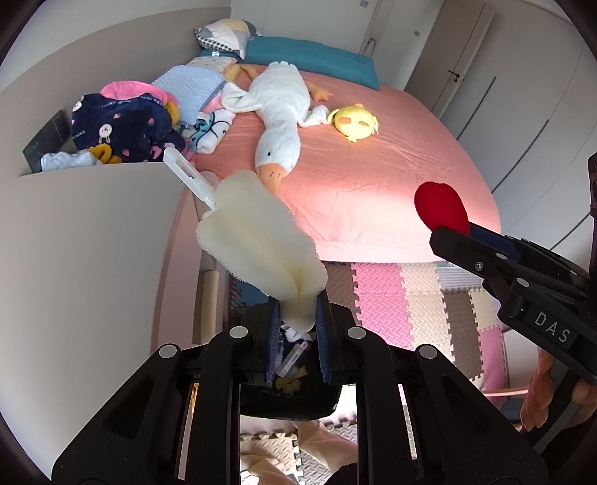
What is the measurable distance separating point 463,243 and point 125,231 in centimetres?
30.2

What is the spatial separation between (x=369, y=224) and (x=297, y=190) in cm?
32.6

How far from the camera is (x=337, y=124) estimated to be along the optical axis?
914mm

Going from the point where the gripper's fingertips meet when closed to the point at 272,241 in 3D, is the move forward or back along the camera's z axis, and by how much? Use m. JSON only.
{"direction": "back", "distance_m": 0.032}

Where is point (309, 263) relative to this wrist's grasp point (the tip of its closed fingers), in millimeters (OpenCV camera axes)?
(5, -23, -26)

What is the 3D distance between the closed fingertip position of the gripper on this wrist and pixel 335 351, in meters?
0.060

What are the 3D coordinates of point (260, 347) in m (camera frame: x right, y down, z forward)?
(-0.014, 0.039, 0.074)

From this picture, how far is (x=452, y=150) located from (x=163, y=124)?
5.021 ft

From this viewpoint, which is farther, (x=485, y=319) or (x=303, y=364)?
(x=485, y=319)

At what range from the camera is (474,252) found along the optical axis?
0.095 metres

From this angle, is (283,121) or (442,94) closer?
(283,121)

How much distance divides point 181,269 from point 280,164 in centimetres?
45.9

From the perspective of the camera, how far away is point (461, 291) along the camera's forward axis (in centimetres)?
117.0

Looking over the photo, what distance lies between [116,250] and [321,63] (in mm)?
1779

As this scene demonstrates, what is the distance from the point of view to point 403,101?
147.9 centimetres

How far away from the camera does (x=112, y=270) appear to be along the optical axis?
17.7 centimetres

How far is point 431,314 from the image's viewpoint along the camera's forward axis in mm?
1043

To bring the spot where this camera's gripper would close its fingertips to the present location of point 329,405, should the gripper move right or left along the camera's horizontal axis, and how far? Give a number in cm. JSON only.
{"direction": "right", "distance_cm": 9.4}

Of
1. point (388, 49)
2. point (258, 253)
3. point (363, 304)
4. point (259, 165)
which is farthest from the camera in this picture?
point (388, 49)

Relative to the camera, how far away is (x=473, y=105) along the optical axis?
1.512 meters

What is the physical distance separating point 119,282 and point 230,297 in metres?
0.763

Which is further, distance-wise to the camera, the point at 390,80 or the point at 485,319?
the point at 390,80

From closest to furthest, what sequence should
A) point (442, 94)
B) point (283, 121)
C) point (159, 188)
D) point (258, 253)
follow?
point (258, 253) < point (159, 188) < point (283, 121) < point (442, 94)

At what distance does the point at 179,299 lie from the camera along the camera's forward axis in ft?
0.832

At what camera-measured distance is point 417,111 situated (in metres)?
1.416

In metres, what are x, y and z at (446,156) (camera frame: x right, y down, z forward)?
(0.854, -0.470, 1.082)

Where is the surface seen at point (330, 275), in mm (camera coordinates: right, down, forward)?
(142, 178, 1061)
